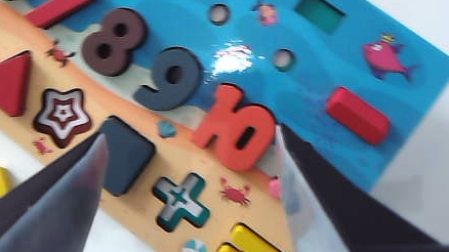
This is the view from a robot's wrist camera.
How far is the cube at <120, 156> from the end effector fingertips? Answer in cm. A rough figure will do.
13 centimetres
